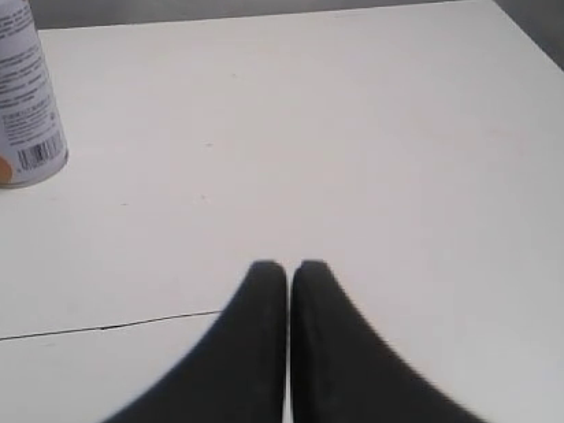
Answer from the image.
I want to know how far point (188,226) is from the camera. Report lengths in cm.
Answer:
It's roughly 42.0 cm from the lens.
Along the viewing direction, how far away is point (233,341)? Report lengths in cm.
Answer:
Around 9.0 cm.
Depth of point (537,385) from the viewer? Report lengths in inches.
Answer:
12.8 in.
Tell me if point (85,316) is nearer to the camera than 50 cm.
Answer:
Yes
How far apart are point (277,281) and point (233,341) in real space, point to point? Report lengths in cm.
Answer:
Looks like 2.3 cm.
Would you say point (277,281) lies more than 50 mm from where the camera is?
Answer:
Yes
